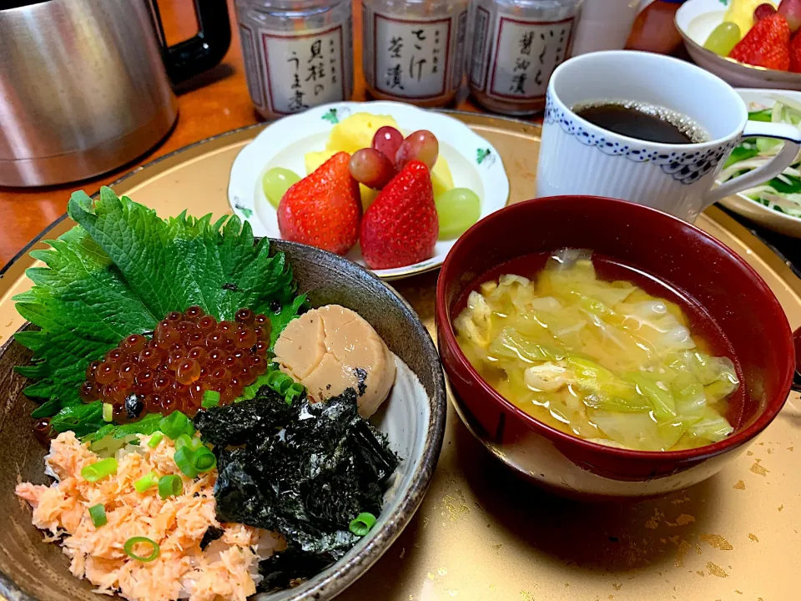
At what distance from the camera does the spot at pixel (233, 338) appear? Answer in a sentence.
Answer:
The spot at pixel (233, 338) appears at a camera distance of 10.5 inches.
At what distance from the camera does the cooked scallop appear? Answer in a sentence.
Answer:
The cooked scallop appears at a camera distance of 10.2 inches.
At what distance from the camera does the salad plate at (315, 134) appear? Answer in a sentence.
Answer:
The salad plate at (315, 134) appears at a camera distance of 14.8 inches.
At what distance from the camera does the green grape at (457, 211) appear? Answer in a sentence.
Answer:
The green grape at (457, 211) appears at a camera distance of 13.2 inches.
At what distance from the camera does the spot at pixel (385, 472) appear? Answer in a sentence.
Answer:
The spot at pixel (385, 472) appears at a camera distance of 9.5 inches.
